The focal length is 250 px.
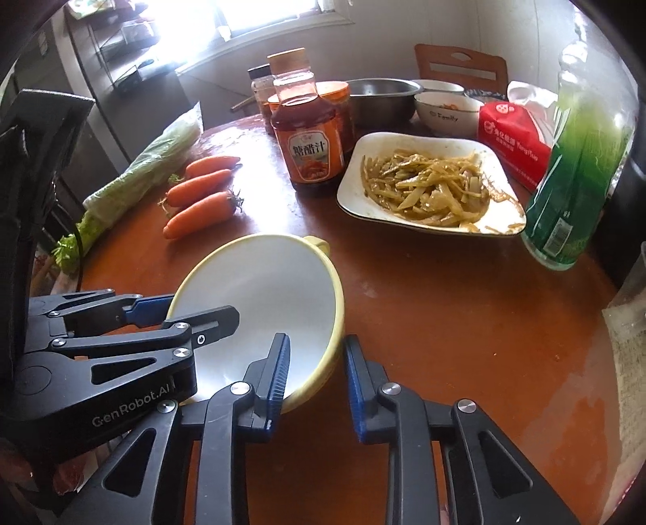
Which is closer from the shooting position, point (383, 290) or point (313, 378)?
point (313, 378)

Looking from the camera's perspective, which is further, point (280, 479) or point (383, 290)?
point (383, 290)

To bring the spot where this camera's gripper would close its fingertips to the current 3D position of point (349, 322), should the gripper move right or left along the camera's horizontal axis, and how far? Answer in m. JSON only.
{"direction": "right", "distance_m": 0.020}

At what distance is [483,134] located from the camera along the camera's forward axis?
0.226 m

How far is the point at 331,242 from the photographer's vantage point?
21.2 centimetres

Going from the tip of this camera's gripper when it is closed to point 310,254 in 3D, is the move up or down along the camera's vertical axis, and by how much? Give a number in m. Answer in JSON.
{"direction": "up", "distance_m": 0.049}

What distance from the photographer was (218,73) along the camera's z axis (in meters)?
0.878

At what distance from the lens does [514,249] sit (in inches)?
6.62

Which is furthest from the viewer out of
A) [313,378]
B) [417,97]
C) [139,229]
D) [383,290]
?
[139,229]

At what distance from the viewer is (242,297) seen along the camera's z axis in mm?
168

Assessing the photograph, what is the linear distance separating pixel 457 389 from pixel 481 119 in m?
0.304

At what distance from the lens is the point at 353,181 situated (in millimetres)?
214

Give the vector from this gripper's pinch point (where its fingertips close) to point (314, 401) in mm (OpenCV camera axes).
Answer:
(-4, 40, 10)

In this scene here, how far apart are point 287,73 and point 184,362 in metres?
0.221

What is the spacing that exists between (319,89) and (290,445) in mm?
337

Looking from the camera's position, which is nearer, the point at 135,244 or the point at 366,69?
the point at 135,244

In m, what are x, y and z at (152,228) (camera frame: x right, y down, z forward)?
(-0.246, -0.071, 0.304)

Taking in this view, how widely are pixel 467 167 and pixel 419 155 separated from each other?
0.174ft

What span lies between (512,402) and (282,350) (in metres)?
0.146

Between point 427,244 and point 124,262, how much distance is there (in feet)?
1.228

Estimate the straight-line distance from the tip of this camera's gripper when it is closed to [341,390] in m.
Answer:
0.037

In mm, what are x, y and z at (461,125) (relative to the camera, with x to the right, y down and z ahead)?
(187, -197, 242)

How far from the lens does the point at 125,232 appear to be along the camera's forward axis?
0.328m

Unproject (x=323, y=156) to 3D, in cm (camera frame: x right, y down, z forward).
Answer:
(0.4, -11.2, 21.4)

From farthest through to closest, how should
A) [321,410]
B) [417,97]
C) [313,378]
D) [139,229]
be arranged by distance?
[139,229] → [417,97] → [321,410] → [313,378]

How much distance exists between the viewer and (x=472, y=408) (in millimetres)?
63

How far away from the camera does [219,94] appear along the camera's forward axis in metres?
0.975
